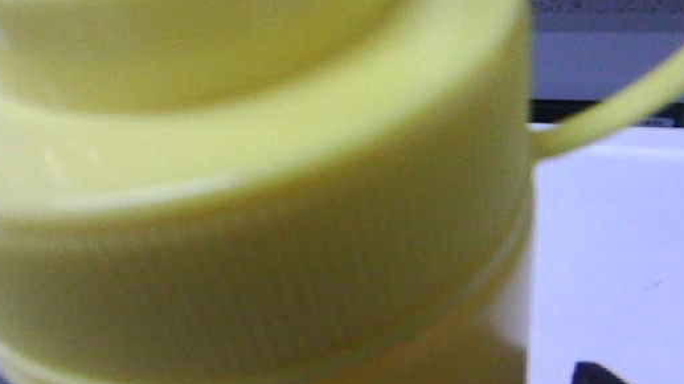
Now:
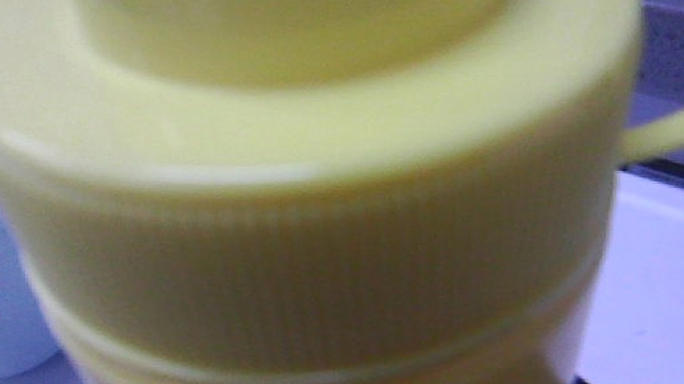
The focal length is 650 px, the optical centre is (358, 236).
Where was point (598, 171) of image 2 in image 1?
moved
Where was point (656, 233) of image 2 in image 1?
[640, 177]
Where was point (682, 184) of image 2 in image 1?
[649, 125]
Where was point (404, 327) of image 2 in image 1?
moved
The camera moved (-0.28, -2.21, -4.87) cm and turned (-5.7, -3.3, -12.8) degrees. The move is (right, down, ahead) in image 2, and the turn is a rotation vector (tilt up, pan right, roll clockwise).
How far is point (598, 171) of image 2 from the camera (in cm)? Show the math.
In image 1: it moved, so can't triangulate
Depth by eye ≈ 7.3 cm
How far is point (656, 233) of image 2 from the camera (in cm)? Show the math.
In image 1: (640, 177)
Lens distortion: small
With the camera's turn undone = (640, 177) rotated by (5.7, 3.3, 12.8) degrees = (702, 180)
Parallax in y = 180 - 233 = -53 px
Pixels from centre = 180 - 236 = -56 px
Depth = (focal length · move down - pixels from centre · move ahead) / parallax = (650 · (-2.21) - (-56) · (-4.87)) / (-53) = (-1436.5 - 272.72) / (-53) = -1709.22 / (-53) = 32.2 cm
